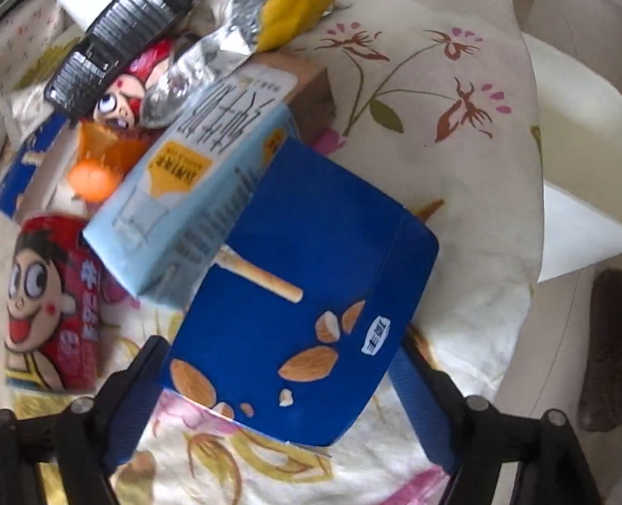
[INFO] the point at 202,352 camera depth (m): 0.09
[INFO] blue almond snack box (x, y): 306,324
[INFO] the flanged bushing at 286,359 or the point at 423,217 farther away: not in this picture
[INFO] the point at 475,361 camera range (m): 0.11
